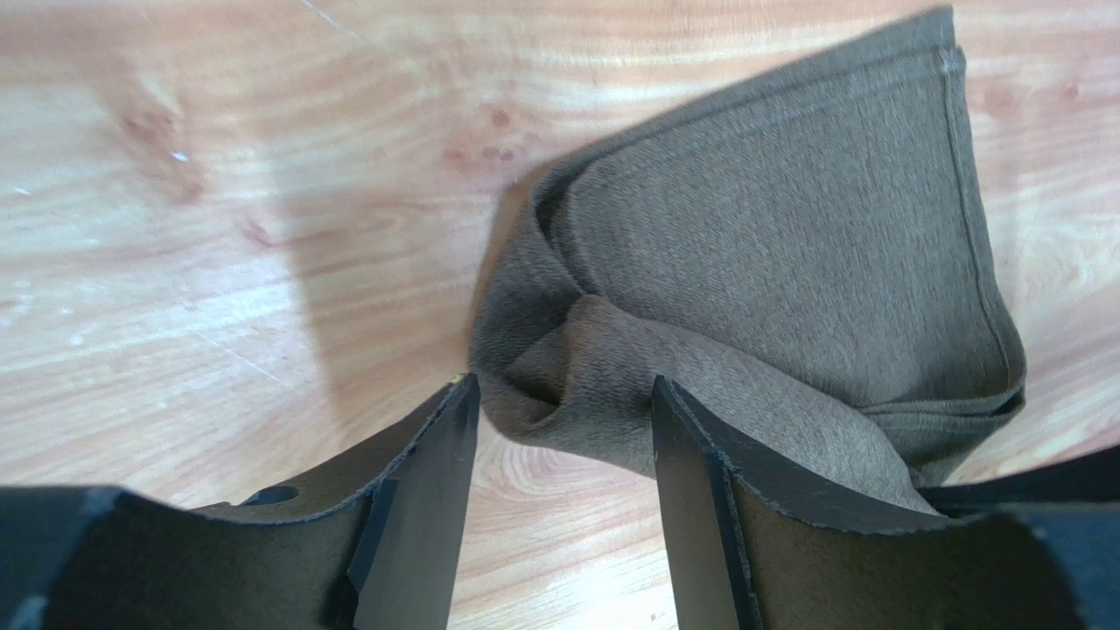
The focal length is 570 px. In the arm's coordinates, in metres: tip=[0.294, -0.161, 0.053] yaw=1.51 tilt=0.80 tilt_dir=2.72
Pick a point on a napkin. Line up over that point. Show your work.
Napkin: at (788, 262)
Going straight down, the gripper lands at: (531, 368)
Gap right in the picture ~ 0.110 m
Gap up in the picture ~ 0.032 m
Picture right, in the arm's axes = (cos(yaw), sin(yaw)) = (cos(1.51), sin(1.51)) = (0.061, 0.998)
Picture up, in the arm's axes = (-sin(yaw), cos(yaw)) = (-0.998, 0.061)
Move = gap right * picture right + gap up * picture up = 0.110 * (0.061, 0.998) + 0.032 * (-0.998, 0.061) = (-0.025, 0.112) m
Goal = tip + move = (0.294, -0.161) + (-0.025, 0.112) = (0.269, -0.049) m
Distance to move = sqrt((-0.025)**2 + 0.112**2) = 0.115 m
Lined up before the move (within 0.02 m)? 0.115 >= 0.02, so no
